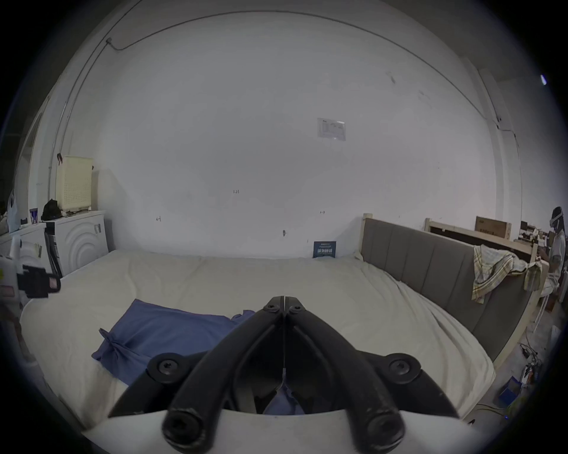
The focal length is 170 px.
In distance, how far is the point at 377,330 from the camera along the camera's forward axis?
0.436 m

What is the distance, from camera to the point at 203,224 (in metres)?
1.114

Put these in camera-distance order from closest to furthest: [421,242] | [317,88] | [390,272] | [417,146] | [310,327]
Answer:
1. [310,327]
2. [421,242]
3. [390,272]
4. [317,88]
5. [417,146]

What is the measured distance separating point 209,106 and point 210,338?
1.404m

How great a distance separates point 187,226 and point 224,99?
0.995 meters

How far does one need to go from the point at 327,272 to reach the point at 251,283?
436 millimetres

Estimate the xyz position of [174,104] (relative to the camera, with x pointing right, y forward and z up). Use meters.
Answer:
(-0.885, 0.919, 0.993)

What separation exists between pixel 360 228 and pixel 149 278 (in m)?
1.442

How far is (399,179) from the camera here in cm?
120.9

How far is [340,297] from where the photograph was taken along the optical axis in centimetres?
65.3

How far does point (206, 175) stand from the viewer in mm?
1062

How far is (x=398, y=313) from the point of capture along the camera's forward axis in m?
0.492

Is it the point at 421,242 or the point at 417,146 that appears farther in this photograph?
the point at 417,146

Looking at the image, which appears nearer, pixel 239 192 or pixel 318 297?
pixel 318 297

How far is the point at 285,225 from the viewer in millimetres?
1178

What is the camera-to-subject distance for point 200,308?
53.7cm

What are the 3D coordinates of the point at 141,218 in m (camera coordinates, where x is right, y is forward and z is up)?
(-1.156, 1.049, 0.069)

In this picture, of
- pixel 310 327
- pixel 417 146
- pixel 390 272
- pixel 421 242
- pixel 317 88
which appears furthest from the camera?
pixel 417 146

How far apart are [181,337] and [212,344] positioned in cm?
10.6

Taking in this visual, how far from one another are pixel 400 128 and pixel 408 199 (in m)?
0.671

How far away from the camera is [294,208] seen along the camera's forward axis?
116.5 cm

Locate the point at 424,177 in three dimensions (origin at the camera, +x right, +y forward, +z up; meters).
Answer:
(1.387, 1.230, 0.495)

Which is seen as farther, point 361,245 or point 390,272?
point 361,245
